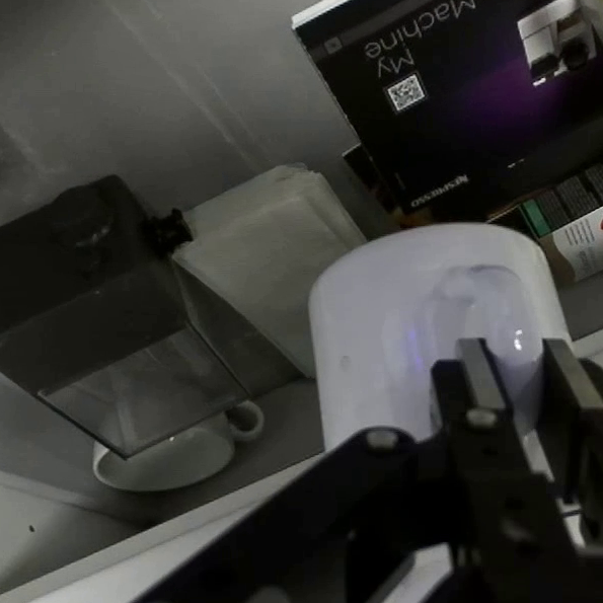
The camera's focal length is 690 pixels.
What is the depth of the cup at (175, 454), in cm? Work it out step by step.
Physical span ≈ 12.0 cm
Edge pixels: (97, 477), (263, 430)
Span in pixels = √((263 − 97)² + (477 − 430)²) = 173 px
Depth = focal length × physical span ÷ span in pixels = 690 × 12.0 ÷ 173 = 47.9 cm
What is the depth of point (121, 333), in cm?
34.2
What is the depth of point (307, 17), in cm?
30.9
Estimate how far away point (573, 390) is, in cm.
14.2
